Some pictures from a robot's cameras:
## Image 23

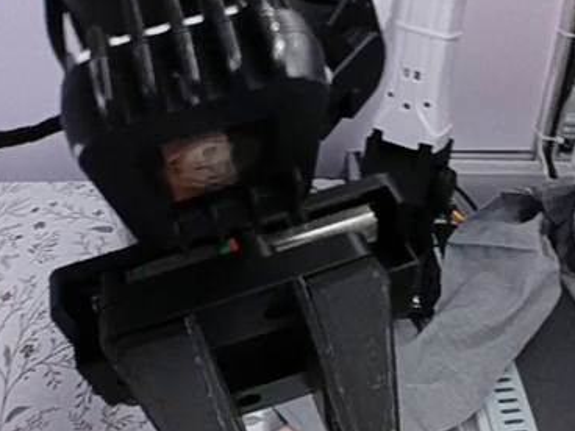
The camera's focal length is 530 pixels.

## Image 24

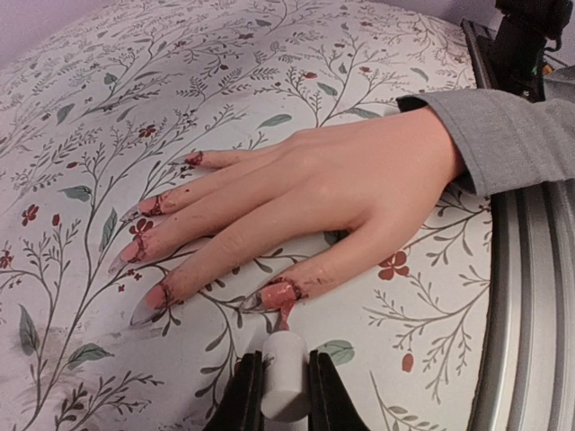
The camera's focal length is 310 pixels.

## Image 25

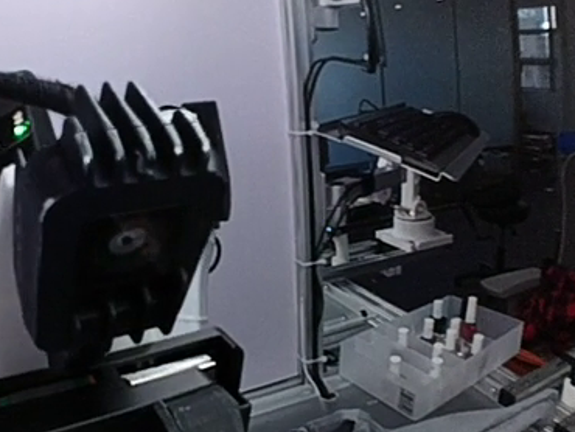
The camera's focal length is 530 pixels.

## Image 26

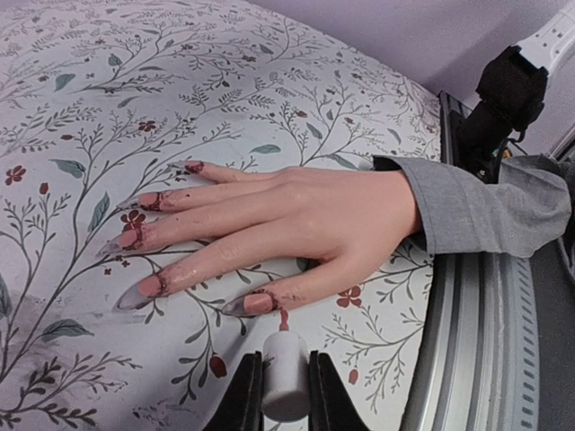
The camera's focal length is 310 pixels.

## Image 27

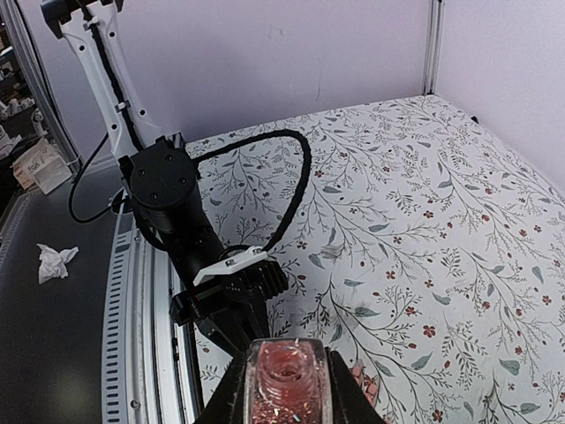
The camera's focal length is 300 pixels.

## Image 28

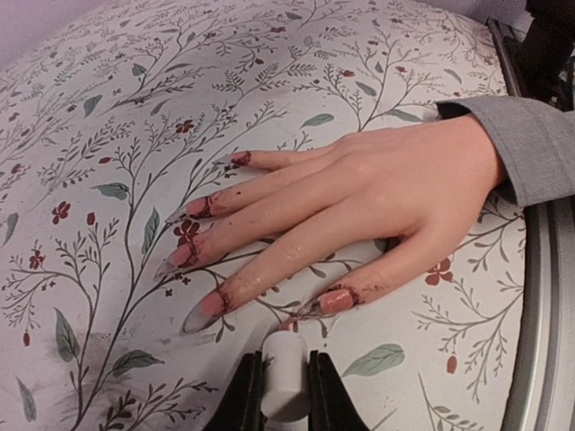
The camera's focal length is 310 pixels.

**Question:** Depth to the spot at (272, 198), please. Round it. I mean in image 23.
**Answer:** Somewhere near 10 cm.

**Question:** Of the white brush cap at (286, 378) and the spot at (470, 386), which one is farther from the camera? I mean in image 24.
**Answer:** The spot at (470, 386), I'd say.

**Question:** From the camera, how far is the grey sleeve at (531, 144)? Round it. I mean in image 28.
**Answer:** It's roughly 14 cm from the lens.

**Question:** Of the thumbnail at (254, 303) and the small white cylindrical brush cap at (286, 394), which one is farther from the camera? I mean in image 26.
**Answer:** I think the thumbnail.

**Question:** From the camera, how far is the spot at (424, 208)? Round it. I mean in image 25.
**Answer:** I'd estimate 135 cm.

